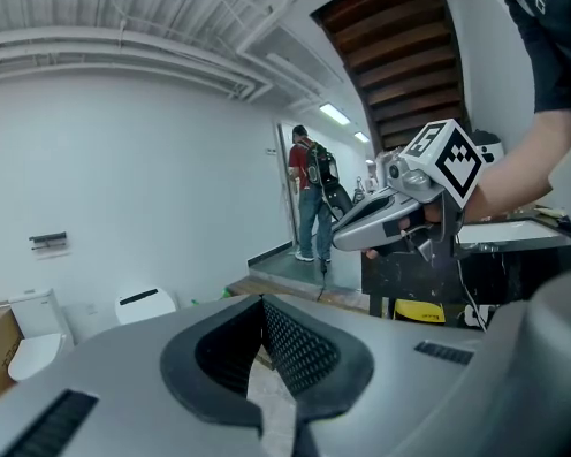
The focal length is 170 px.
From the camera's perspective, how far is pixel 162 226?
133.5 centimetres

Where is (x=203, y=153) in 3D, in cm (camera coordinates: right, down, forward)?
(-86.8, -79.0, 160.6)

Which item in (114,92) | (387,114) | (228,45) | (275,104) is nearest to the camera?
(114,92)

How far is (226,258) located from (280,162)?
161.6 centimetres

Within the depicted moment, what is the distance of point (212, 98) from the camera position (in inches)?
64.07

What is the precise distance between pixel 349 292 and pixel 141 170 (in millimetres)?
2007

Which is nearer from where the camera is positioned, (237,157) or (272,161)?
(237,157)

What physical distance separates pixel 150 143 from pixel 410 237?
185.9 centimetres

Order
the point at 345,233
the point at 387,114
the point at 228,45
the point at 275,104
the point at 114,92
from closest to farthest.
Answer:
1. the point at 345,233
2. the point at 114,92
3. the point at 228,45
4. the point at 387,114
5. the point at 275,104

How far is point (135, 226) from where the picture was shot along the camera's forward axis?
1.149m

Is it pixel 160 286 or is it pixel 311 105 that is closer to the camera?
pixel 160 286

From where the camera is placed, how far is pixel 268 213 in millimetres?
2362

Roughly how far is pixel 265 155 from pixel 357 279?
1.911 meters

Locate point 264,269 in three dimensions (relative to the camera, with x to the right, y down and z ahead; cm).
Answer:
(-24.1, 48.7, 201.7)

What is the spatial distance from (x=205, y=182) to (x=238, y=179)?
1.460ft

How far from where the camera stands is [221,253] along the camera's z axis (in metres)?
1.813

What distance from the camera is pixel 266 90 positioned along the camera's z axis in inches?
71.05

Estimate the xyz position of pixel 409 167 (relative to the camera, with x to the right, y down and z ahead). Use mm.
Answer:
(154, -69, 186)

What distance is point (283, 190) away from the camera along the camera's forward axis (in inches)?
102.29

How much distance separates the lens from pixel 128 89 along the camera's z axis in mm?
913

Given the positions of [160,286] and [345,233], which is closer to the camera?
[345,233]

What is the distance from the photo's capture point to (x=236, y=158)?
1941 mm

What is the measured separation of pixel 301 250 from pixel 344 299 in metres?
0.945
